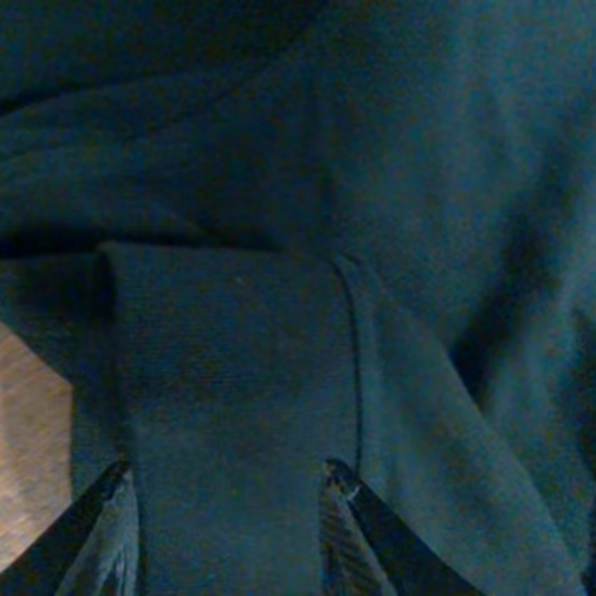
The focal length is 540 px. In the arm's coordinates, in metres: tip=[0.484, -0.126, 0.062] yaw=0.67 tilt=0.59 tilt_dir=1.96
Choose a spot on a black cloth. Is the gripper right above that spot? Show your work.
Black cloth: at (356, 229)
Going straight down, the gripper lands at: (205, 459)
Error right in the image ≈ 0.053 m
Error up in the image ≈ 0.065 m
Image right, in the arm's axes = (cos(yaw), sin(yaw)) = (cos(0.67), sin(0.67)) = (0.784, 0.621)
Image up, in the arm's axes = (-sin(yaw), cos(yaw)) = (-0.621, 0.784)
Move = error right * image right + error up * image up = 0.053 * (0.784, 0.621) + 0.065 * (-0.621, 0.784) = (0.001, 0.084) m
Target = tip + move = (0.484, -0.126) + (0.001, 0.084) = (0.485, -0.042) m
Distance to move = sqrt(0.001^2 + 0.084^2) = 0.084 m
Lined up (within 0.02 m)? 0.084 >= 0.02, so no
